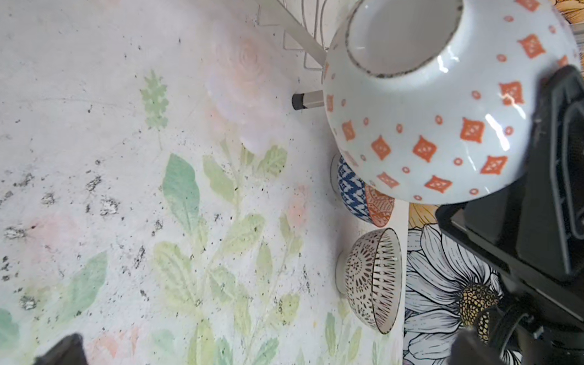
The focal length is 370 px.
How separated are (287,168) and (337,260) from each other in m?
0.160

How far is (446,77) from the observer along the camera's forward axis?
143mm

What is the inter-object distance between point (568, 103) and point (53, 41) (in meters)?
0.232

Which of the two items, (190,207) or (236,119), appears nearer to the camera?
(190,207)

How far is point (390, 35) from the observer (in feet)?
0.494

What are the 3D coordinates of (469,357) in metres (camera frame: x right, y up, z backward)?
(0.042, -0.038, -0.096)

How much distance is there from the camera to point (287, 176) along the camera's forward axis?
0.373 m

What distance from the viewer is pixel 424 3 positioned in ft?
0.477

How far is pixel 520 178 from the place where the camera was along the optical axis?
0.565 ft

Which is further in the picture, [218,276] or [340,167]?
[340,167]

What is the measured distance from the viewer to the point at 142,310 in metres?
0.231

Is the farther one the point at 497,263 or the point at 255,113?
the point at 255,113

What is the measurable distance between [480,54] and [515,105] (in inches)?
0.88

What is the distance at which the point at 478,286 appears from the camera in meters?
0.774

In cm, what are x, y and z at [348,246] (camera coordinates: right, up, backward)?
(7.1, -7.6, -50.4)

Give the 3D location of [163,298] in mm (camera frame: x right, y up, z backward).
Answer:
(-85, -69, -244)

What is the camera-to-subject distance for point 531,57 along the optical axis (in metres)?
0.140

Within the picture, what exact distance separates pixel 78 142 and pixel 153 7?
9.7 cm

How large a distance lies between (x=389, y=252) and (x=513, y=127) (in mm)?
378

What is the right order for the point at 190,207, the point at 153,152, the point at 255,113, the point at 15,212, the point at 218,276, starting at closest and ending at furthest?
the point at 15,212 < the point at 153,152 < the point at 190,207 < the point at 218,276 < the point at 255,113

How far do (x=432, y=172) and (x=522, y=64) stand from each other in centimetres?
5.0

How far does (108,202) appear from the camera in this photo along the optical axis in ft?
0.681

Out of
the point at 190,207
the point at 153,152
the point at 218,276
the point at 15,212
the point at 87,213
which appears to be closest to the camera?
the point at 15,212
